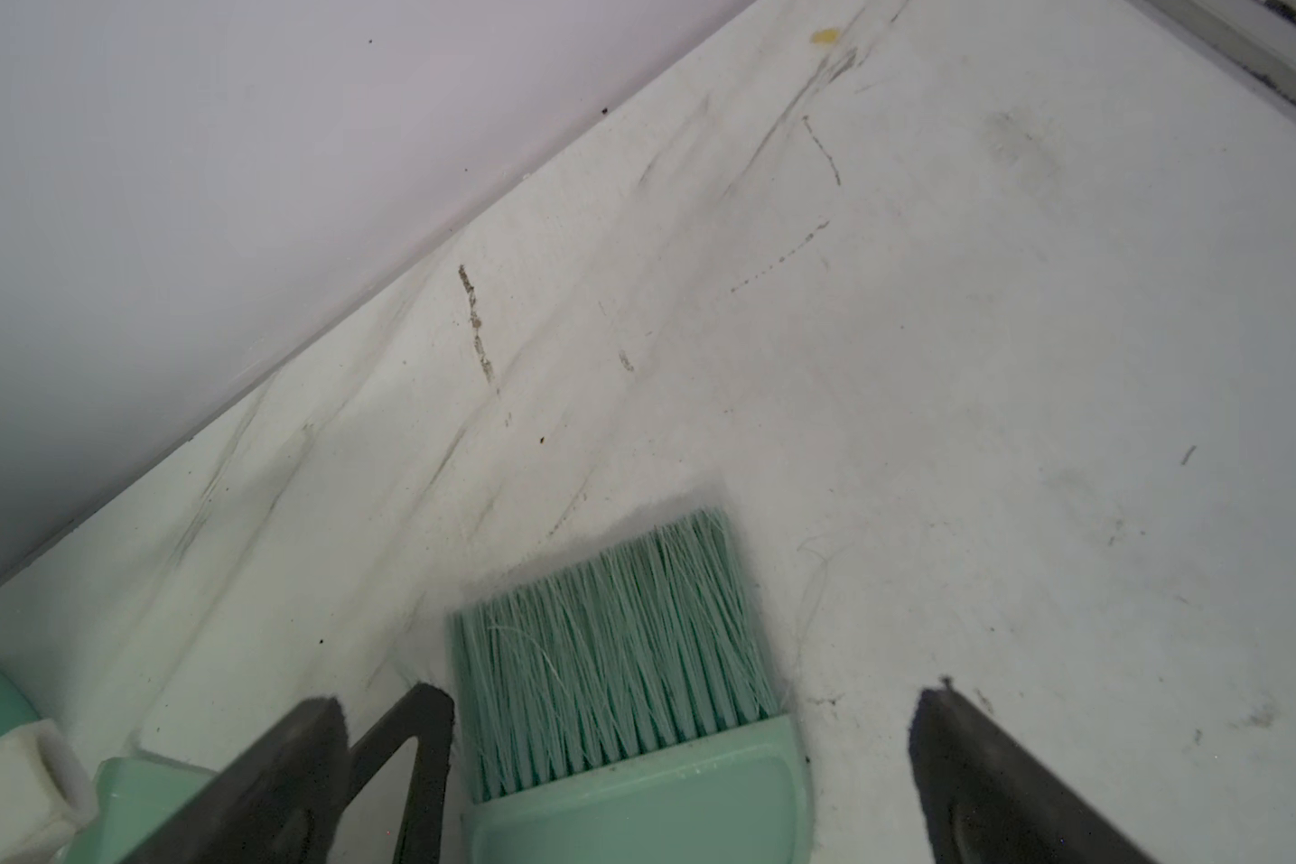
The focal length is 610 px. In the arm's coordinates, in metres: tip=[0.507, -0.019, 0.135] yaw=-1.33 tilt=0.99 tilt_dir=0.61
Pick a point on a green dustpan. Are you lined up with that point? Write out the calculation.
Green dustpan: at (671, 840)
Where the gripper would land if lowered vertically: (796, 699)
Error right in the image ≈ -0.043 m
Error up in the image ≈ -0.037 m
Image right, in the arm's axes = (cos(yaw), sin(yaw)) = (cos(-1.33), sin(-1.33)) = (0.238, -0.971)
Image up, in the arm's axes = (-sin(yaw), cos(yaw)) = (0.971, 0.238)
Move = error right × image right + error up × image up = -0.043 × (0.238, -0.971) + (-0.037) × (0.971, 0.238) = (-0.046, 0.033) m
Target = tip + move = (0.507, -0.019) + (-0.046, 0.033) = (0.461, 0.014) m
Distance to move = √((-0.046)² + 0.033²) = 0.057 m
Lined up (within 0.02 m)? 0.057 ≥ 0.02, so no
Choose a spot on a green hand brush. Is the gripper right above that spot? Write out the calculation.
Green hand brush: at (635, 768)
Where the gripper would land if lowered vertically: (796, 699)
Error right in the image ≈ -0.053 m
Error up in the image ≈ -0.019 m
Image right, in the arm's axes = (cos(yaw), sin(yaw)) = (cos(-1.33), sin(-1.33)) = (0.238, -0.971)
Image up, in the arm's axes = (-sin(yaw), cos(yaw)) = (0.971, 0.238)
Move = error right × image right + error up × image up = -0.053 × (0.238, -0.971) + (-0.019) × (0.971, 0.238) = (-0.031, 0.047) m
Target = tip + move = (0.507, -0.019) + (-0.031, 0.047) = (0.476, 0.028) m
Distance to move = √((-0.031)² + 0.047²) = 0.056 m
Lined up (within 0.02 m)? 0.056 ≥ 0.02, so no
